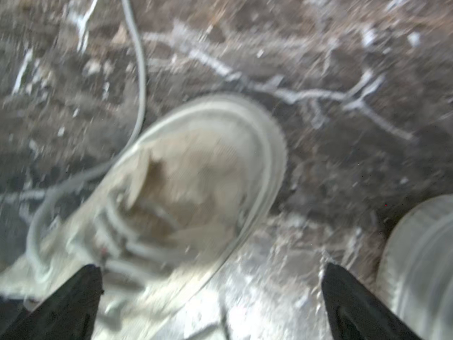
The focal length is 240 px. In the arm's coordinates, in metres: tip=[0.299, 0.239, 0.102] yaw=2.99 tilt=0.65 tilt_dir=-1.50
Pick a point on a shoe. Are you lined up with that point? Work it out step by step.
Shoe: at (183, 197)
Where the gripper would land if lowered straight down: (224, 247)
Offset right in the picture ~ -0.023 m
Offset up in the picture ~ 0.025 m
Picture right, in the arm's axes = (cos(yaw), sin(yaw)) = (cos(2.99), sin(2.99)) = (-0.989, 0.151)
Picture up, in the arm's axes = (-sin(yaw), cos(yaw)) = (-0.151, -0.989)
Move = offset right * picture right + offset up * picture up = -0.023 * (-0.989, 0.151) + 0.025 * (-0.151, -0.989) = (0.019, -0.028) m
New position = tip + move = (0.299, 0.239) + (0.019, -0.028) = (0.318, 0.211) m
Distance to move = sqrt(0.019**2 + (-0.028)**2) = 0.034 m
Lined up (within 0.02 m)? 0.034 >= 0.02, so no
